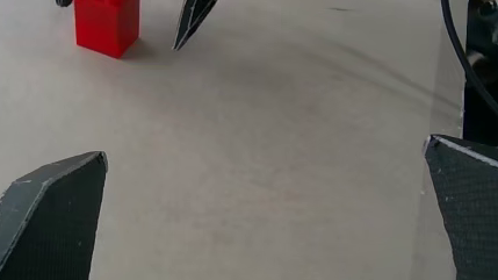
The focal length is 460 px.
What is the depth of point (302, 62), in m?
0.323
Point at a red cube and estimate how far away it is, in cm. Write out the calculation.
Pixel: (107, 2)
Edge pixels: (75, 13), (139, 16)
Apparent size = √((139 - 75)² + (16 - 13)²) = 64 px
Physical size ≈ 3.9 cm
Depth = focal length · physical size / apparent size = 460 · 3.9 / 64 = 28.0 cm
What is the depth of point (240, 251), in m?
0.209
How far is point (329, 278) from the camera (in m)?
0.206
